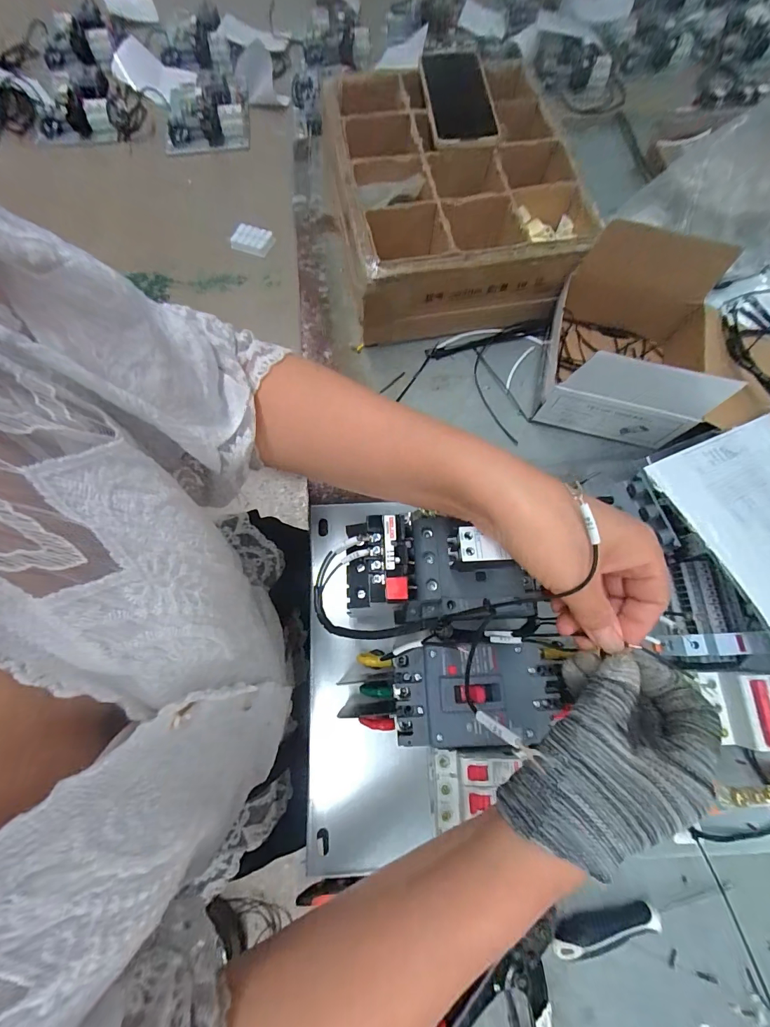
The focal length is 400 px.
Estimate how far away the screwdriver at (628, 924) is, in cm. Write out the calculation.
Edges: (556, 924), (707, 896)
Physical span across the view: about 12.5 cm
Span in the image = sqrt((707 - 556)^2 + (924 - 896)^2) = 154 px
Distance from the camera = focal length * physical span / span in the image = 400 * 12.5 / 154 = 32.5 cm
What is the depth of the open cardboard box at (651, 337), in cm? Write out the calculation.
Edges: (675, 233), (625, 444)
Physical span across the view: about 23.6 cm
Span in the image = sqrt((675 - 625)^2 + (444 - 233)^2) = 217 px
Distance from the camera = focal length * physical span / span in the image = 400 * 23.6 / 217 = 43.5 cm
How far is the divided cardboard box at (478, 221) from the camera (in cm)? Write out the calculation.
Edges: (482, 63), (482, 329)
Physical span across the view: about 33.3 cm
Span in the image = 329 - 63 = 266 px
Distance from the camera = focal length * physical span / span in the image = 400 * 33.3 / 266 = 50.1 cm
